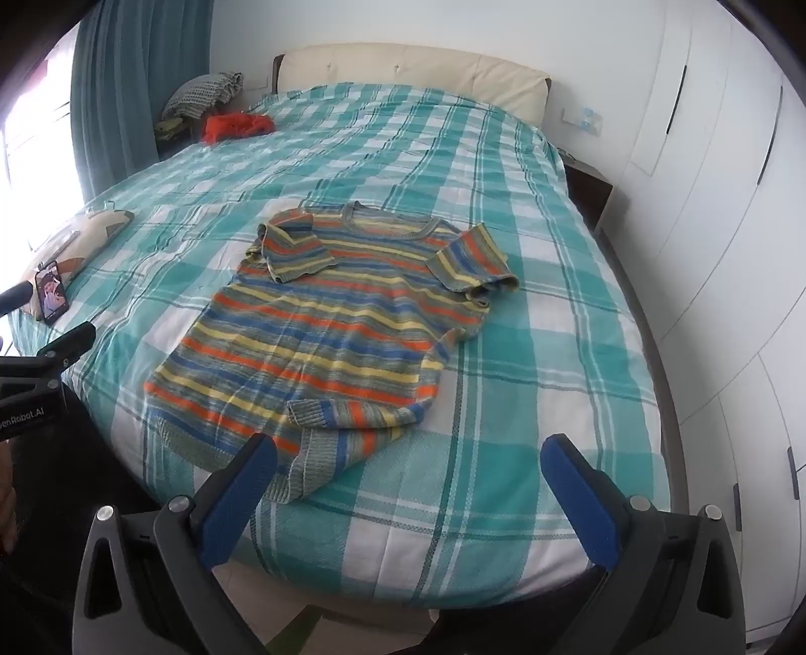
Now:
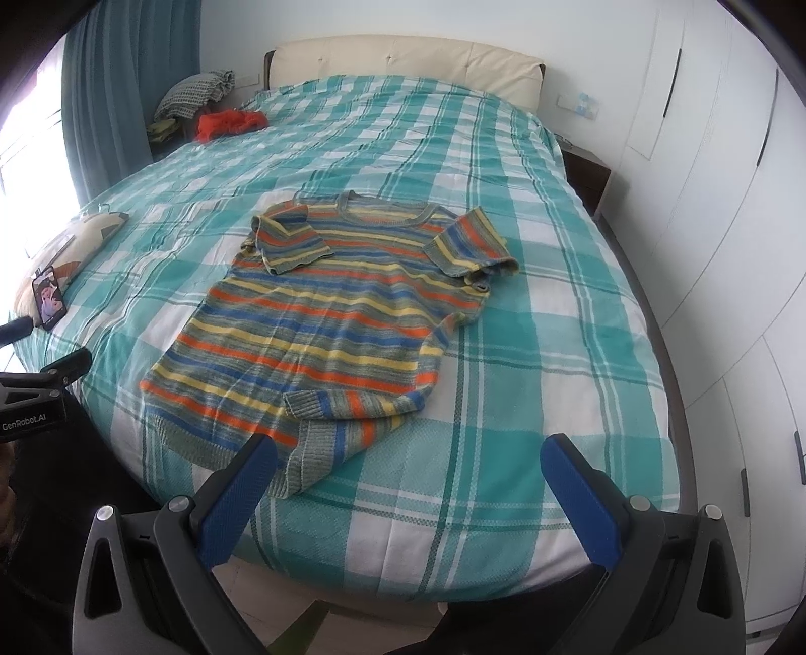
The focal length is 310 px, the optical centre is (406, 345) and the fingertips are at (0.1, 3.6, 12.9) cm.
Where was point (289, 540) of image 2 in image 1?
[289, 544]
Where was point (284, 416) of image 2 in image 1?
[288, 423]
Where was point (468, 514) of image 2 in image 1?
[464, 523]
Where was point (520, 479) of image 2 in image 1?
[514, 490]
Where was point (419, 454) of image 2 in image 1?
[418, 464]
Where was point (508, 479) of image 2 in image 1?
[502, 490]
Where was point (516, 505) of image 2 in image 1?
[509, 516]
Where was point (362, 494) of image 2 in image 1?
[362, 501]
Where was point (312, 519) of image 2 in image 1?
[312, 525]
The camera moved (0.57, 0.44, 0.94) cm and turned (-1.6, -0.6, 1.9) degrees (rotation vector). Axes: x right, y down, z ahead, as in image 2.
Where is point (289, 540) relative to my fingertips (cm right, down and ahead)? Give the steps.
Same point in image 1: (289, 544)
Lens distortion: noticeable, but triangulation still works here
With the camera's turn undone = (289, 544) rotated by (1.6, 0.6, -1.9) degrees = (301, 535)
Disparity in x = 301 - 289 = 12 px
Pixels from centre = 301 - 406 = -105 px
Depth = (focal length · move right - pixels from centre · move ahead) / disparity = (310 · 0.57 - (-105) · 0.94) / 12 = (176.7 - (-98.7)) / 12 = 275.4 / 12 = 22.9 cm
Right of the camera ≈ -10.8 cm
Down from the camera ≈ 17.9 cm
From the fingertips = (right, down, depth) - fingertips = (-10.8, 17.9, 22.9) - (0.1, 3.6, 12.9) = (-10.9, 14.3, 10.0) cm
If I closed now, would that point be between the fingertips? no
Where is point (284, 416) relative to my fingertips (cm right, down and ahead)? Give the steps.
Same point in image 1: (288, 423)
Lens distortion: small
With the camera's turn undone = (288, 423) rotated by (1.6, 0.6, -1.9) degrees = (295, 417)
Disparity in x = 295 - 284 = 11 px
Pixels from centre = 295 - 406 = -111 px
Depth = (focal length · move right - pixels from centre · move ahead) / disparity = (310 · 0.57 - (-111) · 0.94) / 11 = (176.7 - (-104.34)) / 11 = 281.04 / 11 = 25.5 cm
Right of the camera ≈ -10.8 cm
Down from the camera ≈ 6.3 cm
From the fingertips = (right, down, depth) - fingertips = (-10.8, 6.3, 25.5) - (0.1, 3.6, 12.9) = (-10.9, 2.7, 12.6) cm
If I closed now, would that point be between the fingertips? no
